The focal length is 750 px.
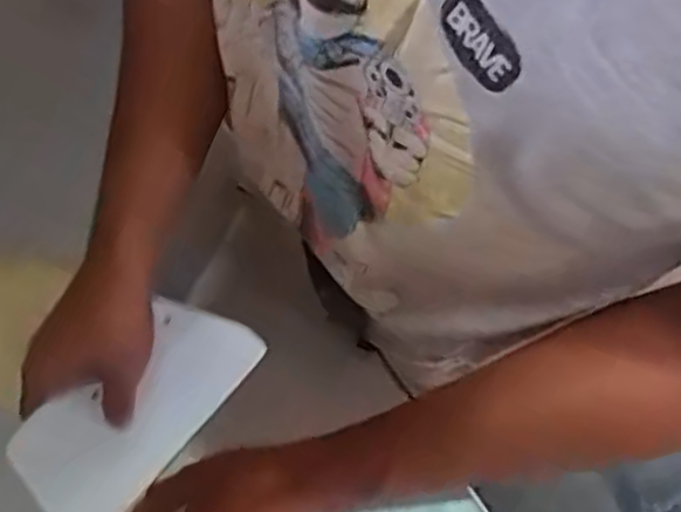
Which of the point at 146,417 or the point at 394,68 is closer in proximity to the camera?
the point at 394,68

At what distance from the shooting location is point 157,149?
1.457 feet

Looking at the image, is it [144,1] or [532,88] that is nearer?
[532,88]

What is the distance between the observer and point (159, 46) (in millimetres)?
433

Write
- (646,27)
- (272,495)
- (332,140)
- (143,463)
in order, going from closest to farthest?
(646,27) < (332,140) < (272,495) < (143,463)

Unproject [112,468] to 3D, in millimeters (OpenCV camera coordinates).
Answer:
(-166, 154, 543)

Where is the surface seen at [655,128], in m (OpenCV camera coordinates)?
(0.089, -0.036, 0.210)

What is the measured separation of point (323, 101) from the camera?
0.331 meters

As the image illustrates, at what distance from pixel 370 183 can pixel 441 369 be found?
20.4 centimetres

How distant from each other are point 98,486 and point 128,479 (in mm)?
21

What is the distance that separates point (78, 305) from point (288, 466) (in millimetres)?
166

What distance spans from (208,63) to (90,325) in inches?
6.82

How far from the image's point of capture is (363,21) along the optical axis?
28.2 cm

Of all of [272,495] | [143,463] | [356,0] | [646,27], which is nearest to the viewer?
[646,27]

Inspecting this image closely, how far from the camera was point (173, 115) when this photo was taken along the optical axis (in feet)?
1.457

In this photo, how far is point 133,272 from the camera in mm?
456

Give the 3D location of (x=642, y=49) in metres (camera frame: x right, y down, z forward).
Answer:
(0.079, -0.054, 0.195)

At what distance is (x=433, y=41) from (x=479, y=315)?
0.672 ft

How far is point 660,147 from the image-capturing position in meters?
0.215

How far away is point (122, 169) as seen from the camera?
44.5 cm

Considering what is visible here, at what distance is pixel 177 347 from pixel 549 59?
422 mm

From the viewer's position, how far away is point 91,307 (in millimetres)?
459

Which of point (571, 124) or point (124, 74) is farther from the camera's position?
point (124, 74)
